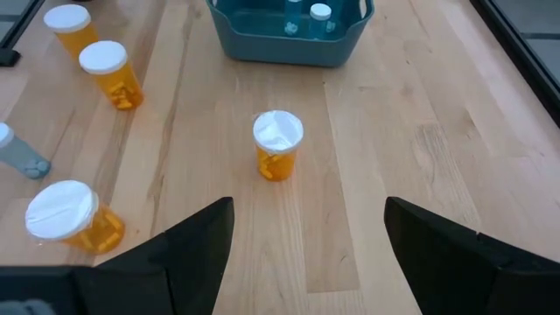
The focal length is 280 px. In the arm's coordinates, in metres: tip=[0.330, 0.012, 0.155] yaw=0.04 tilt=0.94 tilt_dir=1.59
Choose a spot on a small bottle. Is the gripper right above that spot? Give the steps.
Small bottle: pixel (20, 157)
Spot straight below the gripper: (286, 281)
Offset right in the picture: about -0.249 m
Offset up in the picture: about 0.098 m
Picture right, in the arm's axes = (cos(yaw), sin(yaw)) = (cos(0.04), sin(0.04)) = (0.999, 0.040)
Picture up, in the arm's axes = (-sin(yaw), cos(yaw)) = (-0.040, 0.999)
Move = offset right * picture right + offset up * picture up = -0.249 * (0.999, 0.040) + 0.098 * (-0.040, 0.999) = (-0.253, 0.088) m
New position = tip + move = (0.330, 0.012) + (-0.253, 0.088) = (0.077, 0.100) m
Length of the move = sqrt((-0.253)^2 + 0.088^2) = 0.268 m
Lined up (within 0.02 m)? 0.268 >= 0.02, so no
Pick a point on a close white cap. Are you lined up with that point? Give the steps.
Close white cap: pixel (276, 127)
Spot straight below the gripper: (286, 281)
Offset right in the picture: about -0.011 m
Offset up in the picture: about 0.118 m
Picture right, in the arm's axes = (cos(yaw), sin(yaw)) = (cos(0.04), sin(0.04)) = (0.999, 0.040)
Picture up, in the arm's axes = (-sin(yaw), cos(yaw)) = (-0.040, 0.999)
Move = offset right * picture right + offset up * picture up = -0.011 * (0.999, 0.040) + 0.118 * (-0.040, 0.999) = (-0.016, 0.117) m
New position = tip + move = (0.330, 0.012) + (-0.016, 0.117) = (0.314, 0.129) m
Length of the move = sqrt((-0.016)^2 + 0.117^2) = 0.118 m
Lined up (within 0.02 m)? 0.118 >= 0.02, so no
